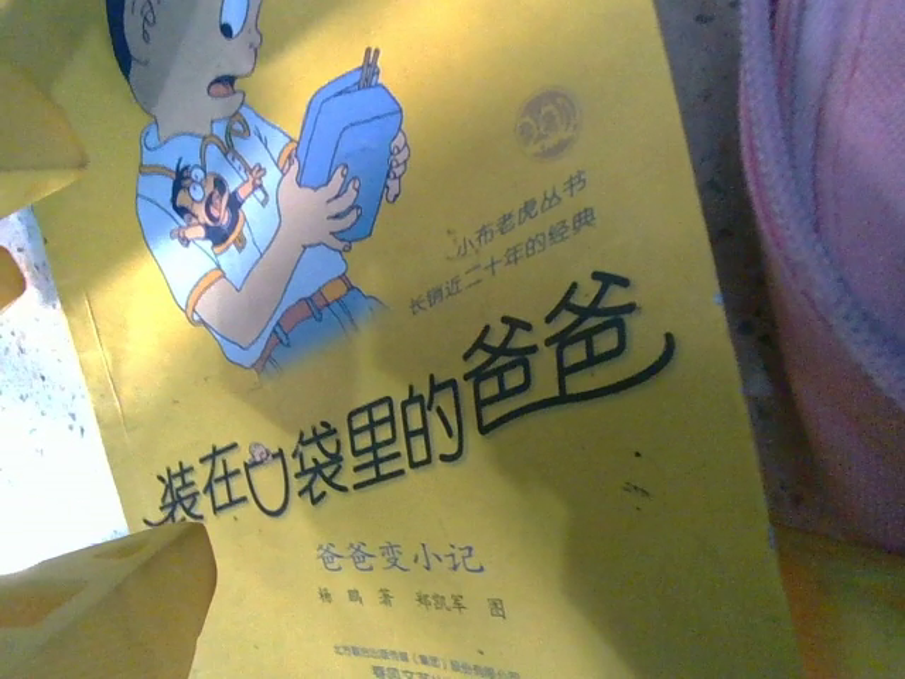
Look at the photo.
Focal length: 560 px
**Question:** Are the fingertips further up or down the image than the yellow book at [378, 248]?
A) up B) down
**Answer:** B

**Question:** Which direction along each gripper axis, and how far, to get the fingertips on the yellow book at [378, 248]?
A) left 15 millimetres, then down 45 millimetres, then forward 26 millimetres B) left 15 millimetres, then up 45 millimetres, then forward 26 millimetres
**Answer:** B

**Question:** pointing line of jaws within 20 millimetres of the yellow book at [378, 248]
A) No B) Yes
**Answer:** A

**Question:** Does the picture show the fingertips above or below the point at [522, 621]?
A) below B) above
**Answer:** B

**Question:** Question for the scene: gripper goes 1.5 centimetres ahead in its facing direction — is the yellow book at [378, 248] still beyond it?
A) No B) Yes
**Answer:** B

